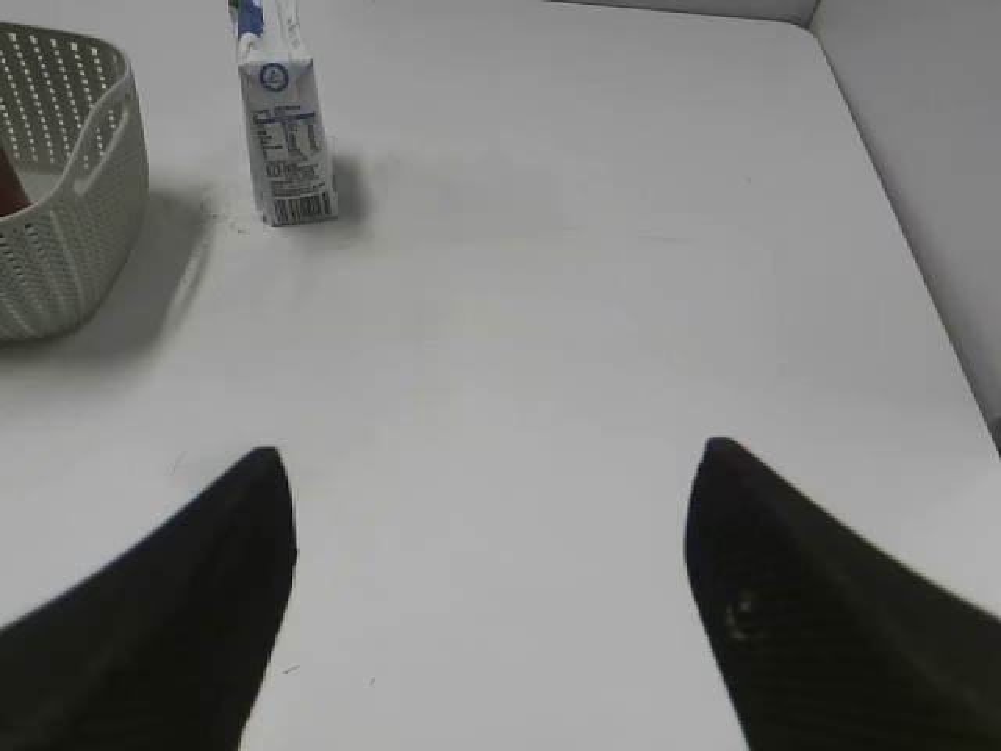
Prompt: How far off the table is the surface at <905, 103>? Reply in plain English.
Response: Its height is 3.5 cm.

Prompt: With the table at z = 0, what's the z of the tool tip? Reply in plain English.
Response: The tips are 20.2 cm up.

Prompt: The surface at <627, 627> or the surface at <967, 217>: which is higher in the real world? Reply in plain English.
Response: The surface at <967, 217> is higher.

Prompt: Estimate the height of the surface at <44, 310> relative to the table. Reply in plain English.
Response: It's 2.8 cm up.

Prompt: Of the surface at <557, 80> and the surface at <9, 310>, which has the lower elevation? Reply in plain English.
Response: It's the surface at <557, 80>.

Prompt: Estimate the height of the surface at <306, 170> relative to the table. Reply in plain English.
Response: It's 3.9 cm up.

